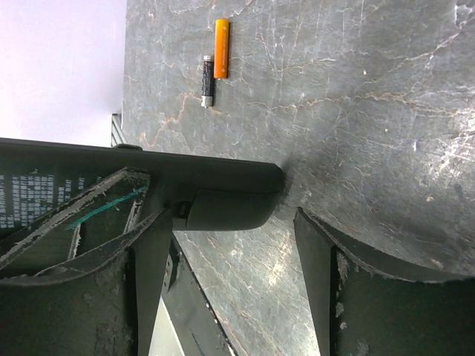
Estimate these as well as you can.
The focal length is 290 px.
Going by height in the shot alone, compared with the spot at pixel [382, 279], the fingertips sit higher.
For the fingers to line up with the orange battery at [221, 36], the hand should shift 7 millimetres to the left.
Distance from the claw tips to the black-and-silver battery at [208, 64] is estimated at 147 millimetres.
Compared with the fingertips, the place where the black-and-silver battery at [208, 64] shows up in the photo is higher.
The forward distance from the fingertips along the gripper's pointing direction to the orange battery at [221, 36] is 142 millimetres.
